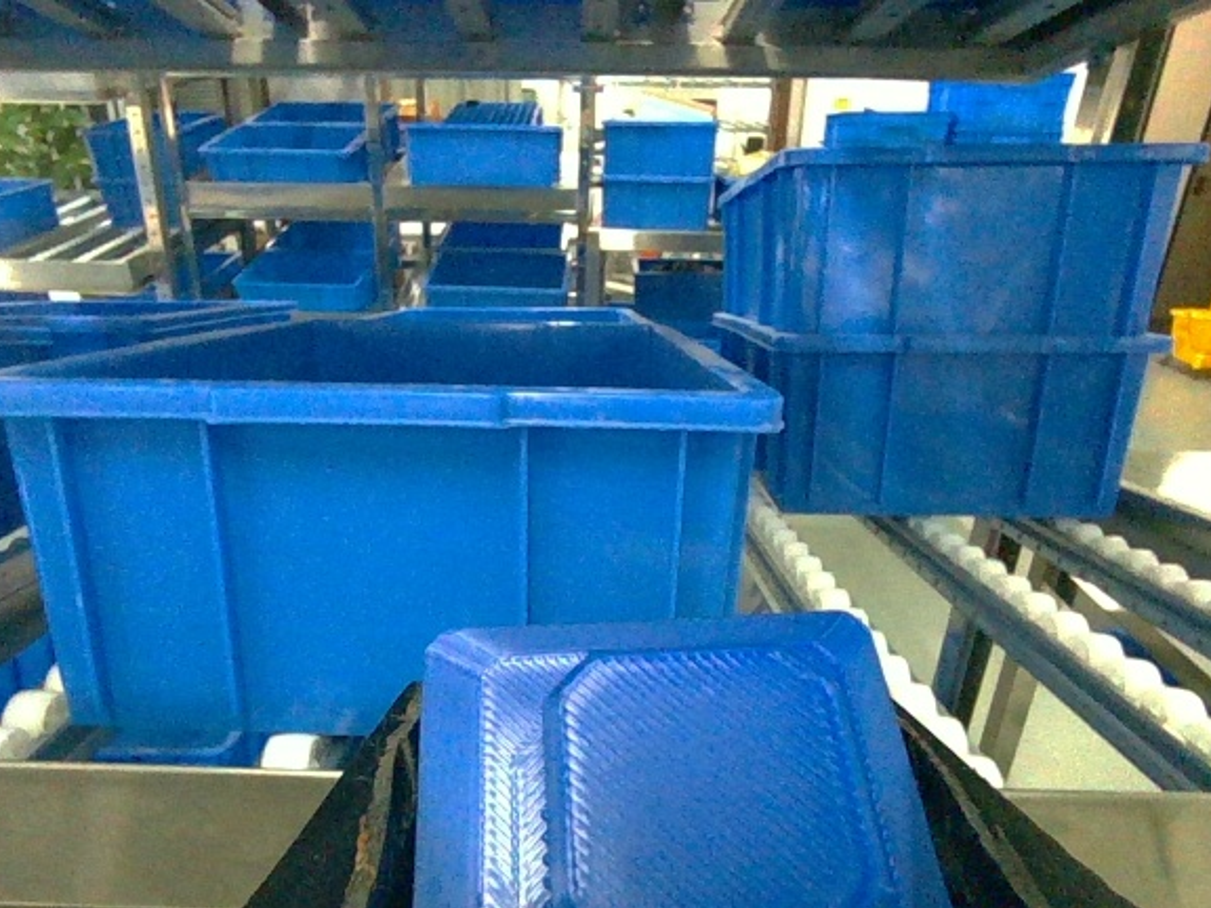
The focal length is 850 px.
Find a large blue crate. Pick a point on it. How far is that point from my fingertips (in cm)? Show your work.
Where the fingertips would meet: at (636, 714), depth ≈ 10.0 cm
Large blue crate: at (318, 494), depth ≈ 35.9 cm
Forward = object depth − fingertip depth = 35.9 − 10.0 = 25.9 cm
Right of the fingertips ≈ -11.1 cm
Down from the fingertips ≈ -3.4 cm
Total distance = √(forward² + right² + down²) = √(25.9² + (-11.1)² + (-3.4)²) = 28.4 cm
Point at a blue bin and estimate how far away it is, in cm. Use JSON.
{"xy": [673, 810], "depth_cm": 6.5}
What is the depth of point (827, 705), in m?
0.071
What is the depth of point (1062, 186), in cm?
71.1
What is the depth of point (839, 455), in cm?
79.6
